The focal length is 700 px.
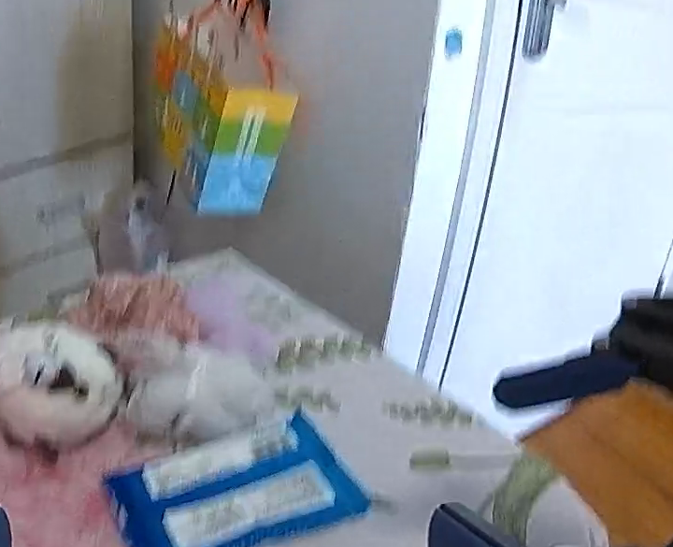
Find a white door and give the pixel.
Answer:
(579, 50)

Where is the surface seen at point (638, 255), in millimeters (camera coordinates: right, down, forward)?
(658, -51, 1414)

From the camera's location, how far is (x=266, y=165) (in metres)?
0.97

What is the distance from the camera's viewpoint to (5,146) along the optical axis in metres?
1.08

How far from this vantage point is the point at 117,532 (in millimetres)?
347

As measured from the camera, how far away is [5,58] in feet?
3.35

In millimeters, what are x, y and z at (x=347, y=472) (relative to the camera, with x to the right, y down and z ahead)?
(8, 112, 385)

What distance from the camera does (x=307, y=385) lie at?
0.49m

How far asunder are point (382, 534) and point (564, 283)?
3.122 ft

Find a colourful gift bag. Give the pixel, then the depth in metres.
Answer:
[227,136], 0.912 metres

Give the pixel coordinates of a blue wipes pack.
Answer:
(237, 509)

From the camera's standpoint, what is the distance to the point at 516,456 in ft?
1.49

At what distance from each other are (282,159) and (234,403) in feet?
2.19

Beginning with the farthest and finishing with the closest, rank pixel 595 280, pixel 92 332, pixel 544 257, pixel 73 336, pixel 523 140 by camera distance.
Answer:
pixel 595 280, pixel 544 257, pixel 523 140, pixel 92 332, pixel 73 336

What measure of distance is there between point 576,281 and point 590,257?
5.3 cm

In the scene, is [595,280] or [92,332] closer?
[92,332]

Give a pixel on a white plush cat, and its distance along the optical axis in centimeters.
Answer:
[55,374], 36.6 centimeters

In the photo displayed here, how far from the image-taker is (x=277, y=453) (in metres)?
0.39

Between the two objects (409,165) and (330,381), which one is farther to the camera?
(409,165)

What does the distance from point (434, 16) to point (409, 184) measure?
0.21 meters

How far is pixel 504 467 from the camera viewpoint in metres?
0.44
